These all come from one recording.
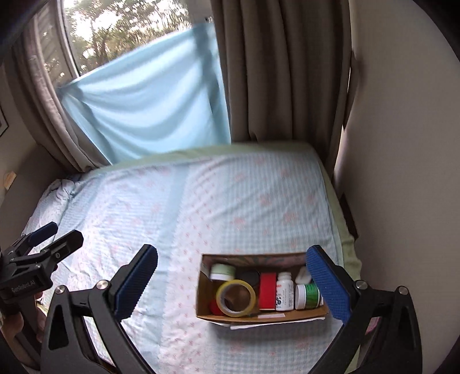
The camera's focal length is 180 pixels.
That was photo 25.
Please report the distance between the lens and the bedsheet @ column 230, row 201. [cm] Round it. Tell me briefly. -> 62 cm.
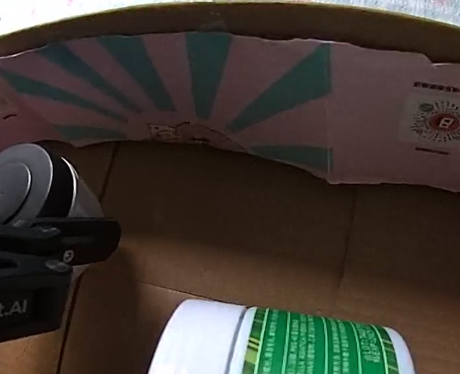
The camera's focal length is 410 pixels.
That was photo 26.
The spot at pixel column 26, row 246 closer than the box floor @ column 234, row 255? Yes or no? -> Yes
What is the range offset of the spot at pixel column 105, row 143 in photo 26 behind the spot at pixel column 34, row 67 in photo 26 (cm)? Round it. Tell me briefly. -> About 7 cm.
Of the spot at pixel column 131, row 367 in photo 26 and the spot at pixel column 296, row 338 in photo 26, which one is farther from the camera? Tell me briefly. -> I think the spot at pixel column 131, row 367 in photo 26.
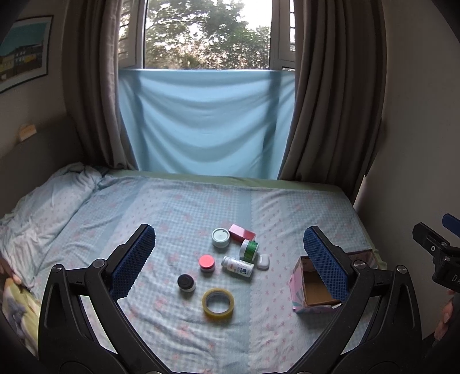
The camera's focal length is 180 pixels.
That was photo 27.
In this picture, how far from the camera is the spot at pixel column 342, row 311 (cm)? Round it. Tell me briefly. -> Roughly 4 cm.
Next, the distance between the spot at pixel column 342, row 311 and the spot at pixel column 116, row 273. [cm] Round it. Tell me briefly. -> Looks like 10 cm.
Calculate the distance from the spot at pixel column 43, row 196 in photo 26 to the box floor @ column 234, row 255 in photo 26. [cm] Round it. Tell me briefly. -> Somewhere around 8 cm.
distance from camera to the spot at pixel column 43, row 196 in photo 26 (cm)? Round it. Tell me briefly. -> Depth: 12 cm.
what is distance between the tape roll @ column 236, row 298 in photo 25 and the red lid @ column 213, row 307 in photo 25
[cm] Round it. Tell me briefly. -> About 7 cm.
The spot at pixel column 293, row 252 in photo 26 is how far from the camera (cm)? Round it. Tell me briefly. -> I'd estimate 16 cm.
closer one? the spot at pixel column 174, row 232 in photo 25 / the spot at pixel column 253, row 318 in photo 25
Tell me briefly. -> The spot at pixel column 253, row 318 in photo 25 is closer to the camera.
